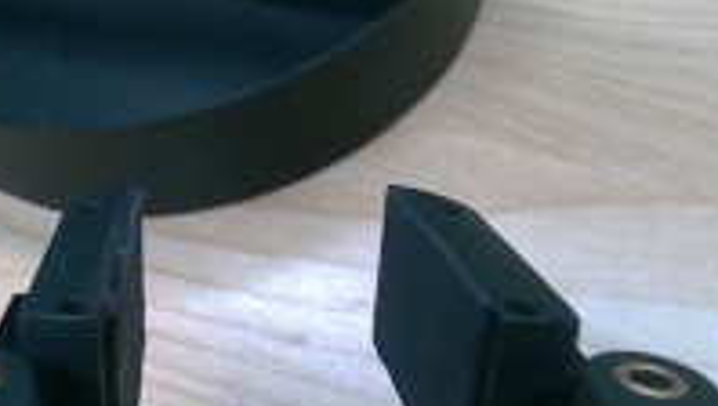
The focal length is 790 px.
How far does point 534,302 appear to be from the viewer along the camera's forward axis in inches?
3.21

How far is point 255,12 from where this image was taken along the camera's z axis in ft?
0.65

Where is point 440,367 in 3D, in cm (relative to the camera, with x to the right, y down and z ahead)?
(0.9, 1.8, 9.0)

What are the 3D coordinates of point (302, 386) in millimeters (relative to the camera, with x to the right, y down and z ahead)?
(-10, 32, 139)

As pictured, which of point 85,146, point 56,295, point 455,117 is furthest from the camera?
point 455,117

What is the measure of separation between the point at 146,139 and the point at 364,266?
0.156ft

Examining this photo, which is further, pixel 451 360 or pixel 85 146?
pixel 85 146

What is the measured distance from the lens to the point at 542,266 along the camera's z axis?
15.1 cm

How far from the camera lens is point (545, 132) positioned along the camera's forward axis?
0.17 metres

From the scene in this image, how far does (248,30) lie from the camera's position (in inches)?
7.61

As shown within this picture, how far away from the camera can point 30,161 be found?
0.15m

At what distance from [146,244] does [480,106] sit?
7.6 centimetres

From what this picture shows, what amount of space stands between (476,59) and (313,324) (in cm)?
7.3

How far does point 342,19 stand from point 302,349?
8.5 cm

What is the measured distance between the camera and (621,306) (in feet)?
0.48

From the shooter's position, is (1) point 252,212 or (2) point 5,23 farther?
(2) point 5,23

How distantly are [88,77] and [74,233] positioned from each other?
0.11 meters

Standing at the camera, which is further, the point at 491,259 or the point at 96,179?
the point at 96,179

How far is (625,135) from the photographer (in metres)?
0.17

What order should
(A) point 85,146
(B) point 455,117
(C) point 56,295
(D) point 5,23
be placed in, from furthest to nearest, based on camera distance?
(D) point 5,23 > (B) point 455,117 > (A) point 85,146 > (C) point 56,295

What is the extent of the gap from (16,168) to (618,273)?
11.8 centimetres

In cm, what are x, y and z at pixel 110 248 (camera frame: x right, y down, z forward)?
(-2.9, 0.5, 8.7)

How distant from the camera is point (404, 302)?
0.335 feet
